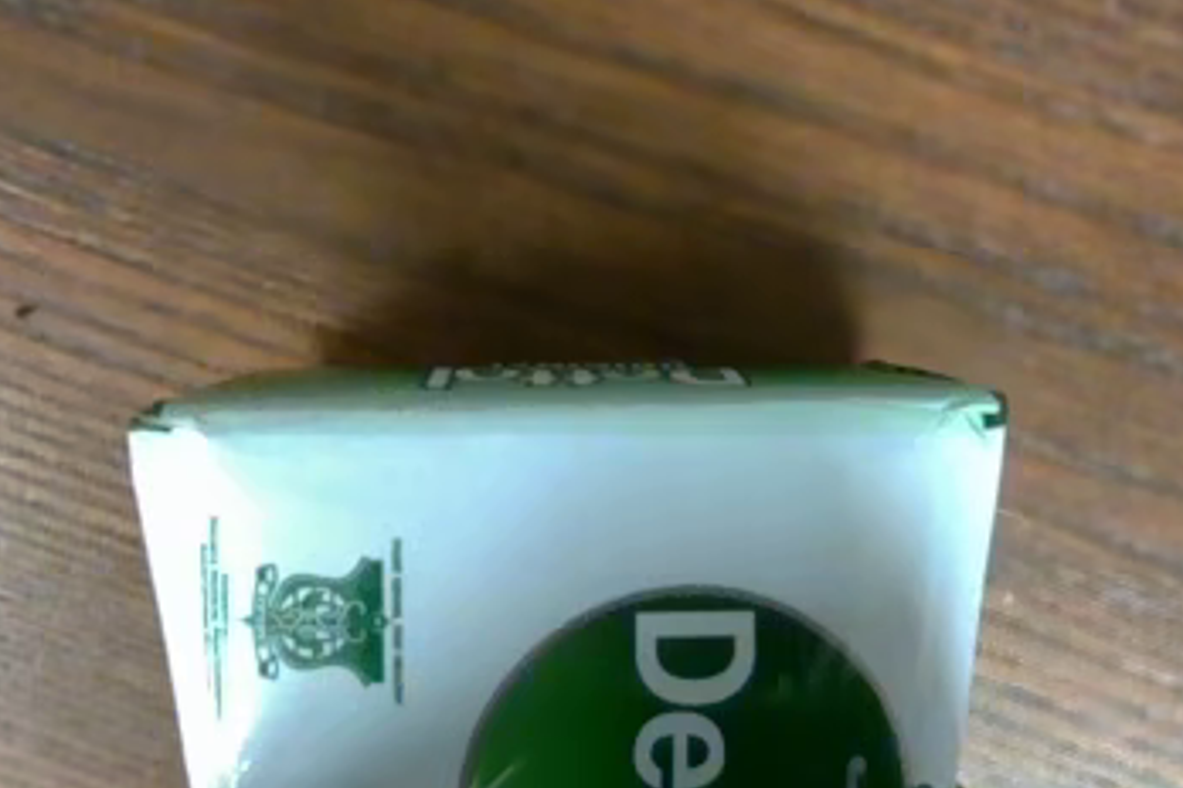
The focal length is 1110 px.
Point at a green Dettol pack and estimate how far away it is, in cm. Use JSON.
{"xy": [569, 596], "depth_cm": 6.6}
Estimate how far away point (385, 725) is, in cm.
6.7
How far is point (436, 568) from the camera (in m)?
0.07
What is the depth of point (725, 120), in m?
0.09
